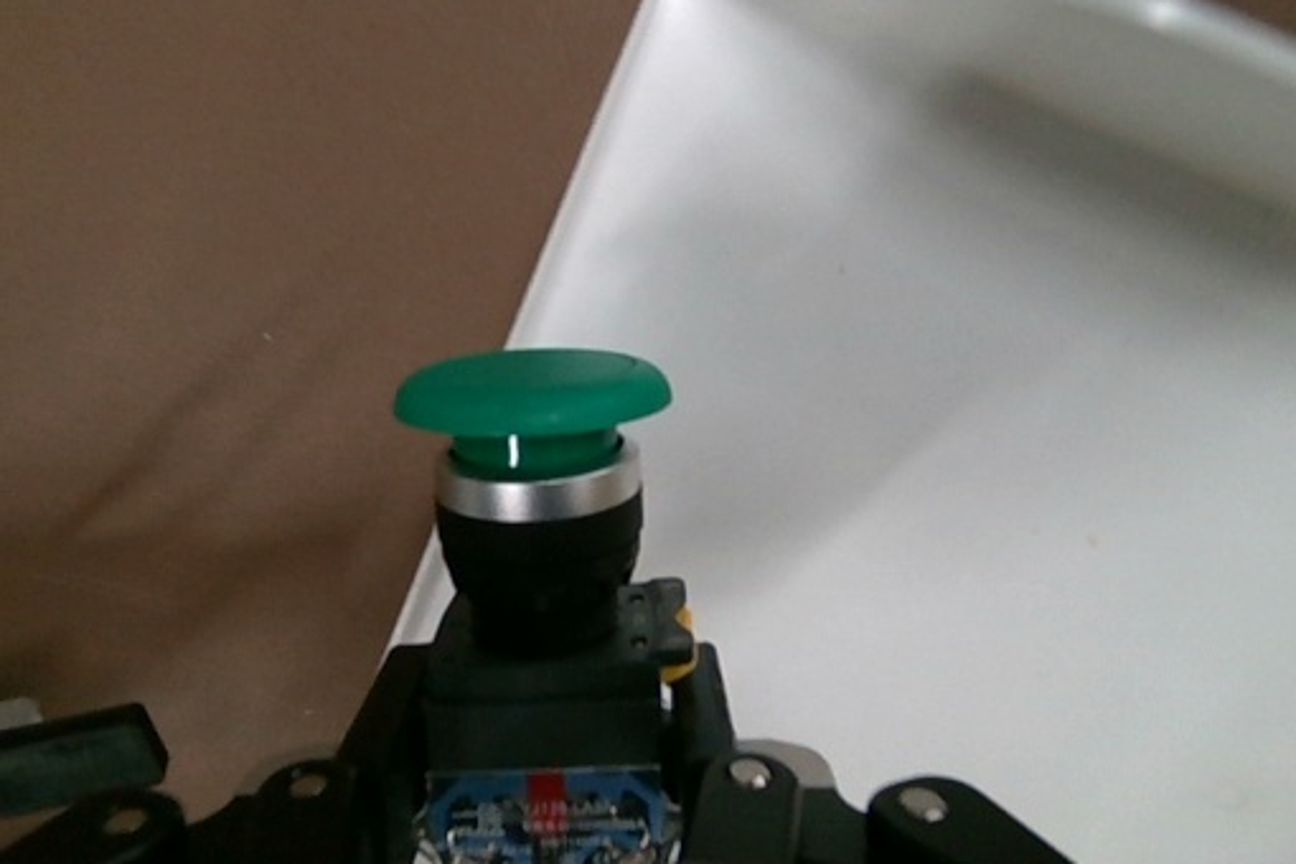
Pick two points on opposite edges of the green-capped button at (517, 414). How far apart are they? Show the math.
True size ≈ 3.4 cm
Endpoints: (397, 414), (646, 414)
Apparent size = 646 - 397 = 249 px
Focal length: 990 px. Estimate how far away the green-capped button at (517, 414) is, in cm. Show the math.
Distance = focal length × true size / apparent size = 990 × 3.4 / 249 = 13.5 cm
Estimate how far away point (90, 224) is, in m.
0.275
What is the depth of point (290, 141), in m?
0.274
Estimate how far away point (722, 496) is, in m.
0.274
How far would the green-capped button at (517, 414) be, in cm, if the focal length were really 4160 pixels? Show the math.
Distance = focal length × true size / apparent size = 4160 × 3.4 / 249 = 56.8 cm
